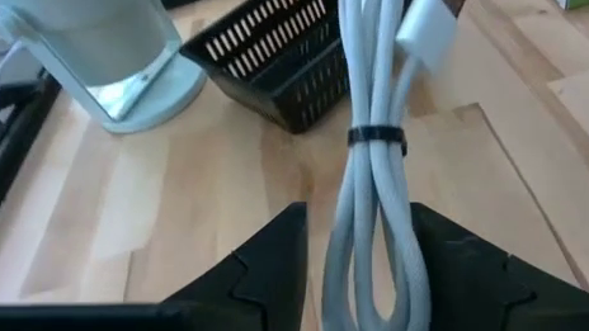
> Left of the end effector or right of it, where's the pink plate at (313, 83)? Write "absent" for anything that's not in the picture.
absent
